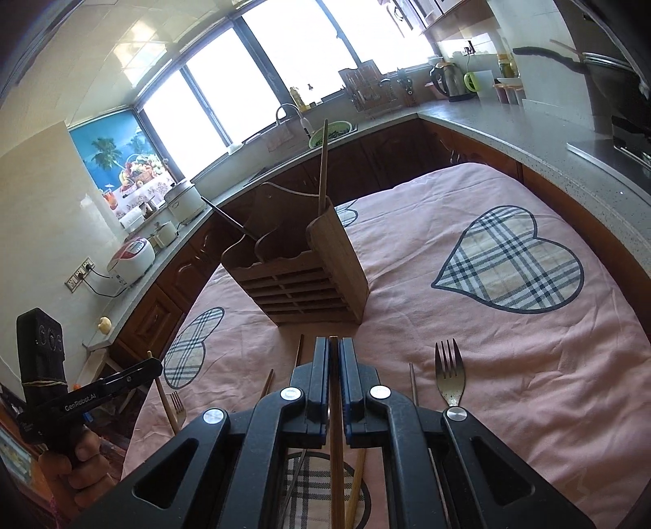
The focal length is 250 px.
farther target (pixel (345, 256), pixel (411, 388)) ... Pixel (345, 256).
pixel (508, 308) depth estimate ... 200 millimetres.
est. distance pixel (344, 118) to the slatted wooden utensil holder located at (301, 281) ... 1793 millimetres.
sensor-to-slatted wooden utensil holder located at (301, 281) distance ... 265 millimetres.
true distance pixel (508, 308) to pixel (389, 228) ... 243 millimetres.
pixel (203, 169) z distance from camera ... 1970 millimetres.
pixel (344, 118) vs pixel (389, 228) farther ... Pixel (344, 118).
